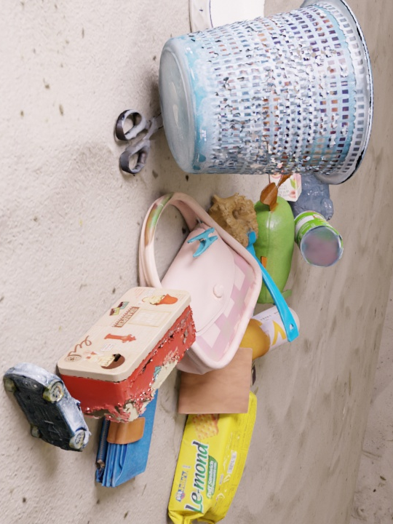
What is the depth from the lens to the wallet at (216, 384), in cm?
98.8
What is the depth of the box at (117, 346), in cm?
74.5
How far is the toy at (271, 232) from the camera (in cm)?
115.4
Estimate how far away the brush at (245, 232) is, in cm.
102.3
